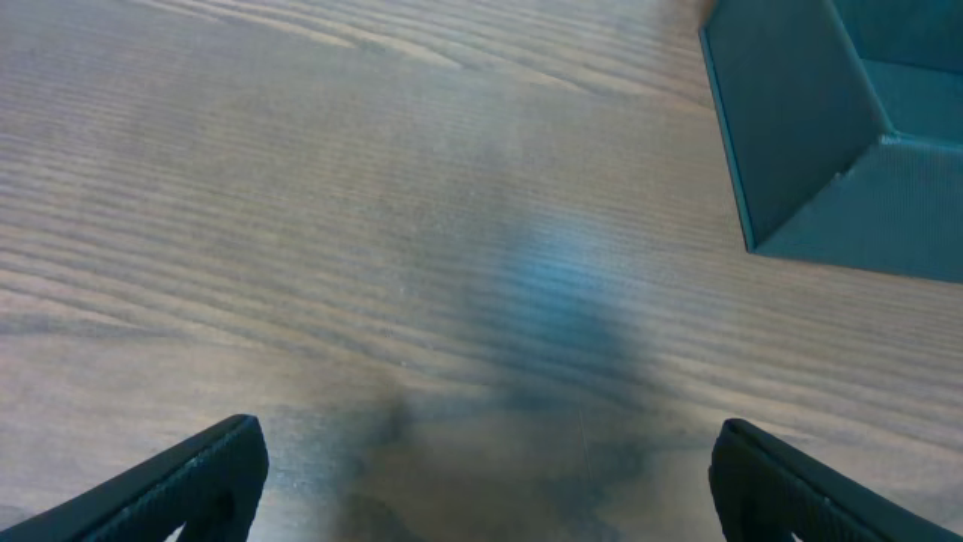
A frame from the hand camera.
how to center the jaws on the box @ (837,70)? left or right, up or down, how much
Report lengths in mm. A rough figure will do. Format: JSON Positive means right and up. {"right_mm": 141, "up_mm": 60}
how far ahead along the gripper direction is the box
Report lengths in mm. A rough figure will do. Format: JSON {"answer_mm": 138}
